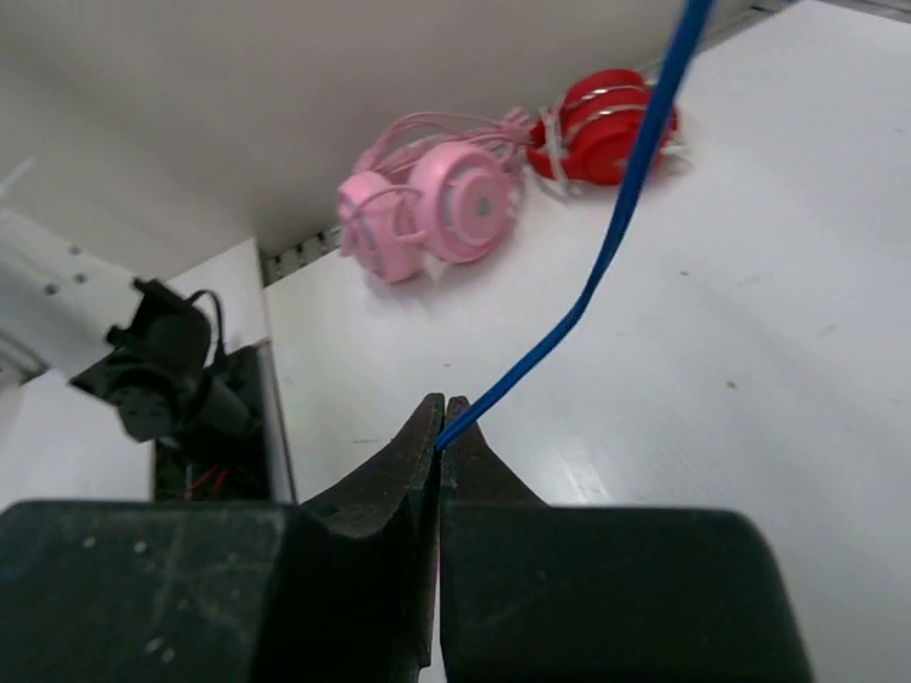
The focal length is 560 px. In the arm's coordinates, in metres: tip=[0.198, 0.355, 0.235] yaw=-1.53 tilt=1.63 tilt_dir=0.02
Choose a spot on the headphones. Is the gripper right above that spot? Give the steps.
Headphones: pixel (434, 195)
Where the gripper would land: (588, 637)
Gap right in the picture: about -0.062 m
Gap up in the picture: about 0.308 m
Picture right, in the arm's axes = (cos(yaw), sin(yaw)) = (cos(-1.53), sin(-1.53)) = (0.041, -0.999)
Picture up, in the arm's axes = (-sin(yaw), cos(yaw)) = (0.999, 0.041)
Move = gap right * picture right + gap up * picture up = -0.062 * (0.041, -0.999) + 0.308 * (0.999, 0.041) = (0.305, 0.075) m
New position = tip + move = (0.198, 0.355) + (0.305, 0.075) = (0.503, 0.430) m
Length of the move = sqrt(0.305^2 + 0.075^2) = 0.314 m
Lined up (within 0.02 m)? 0.314 >= 0.02, so no
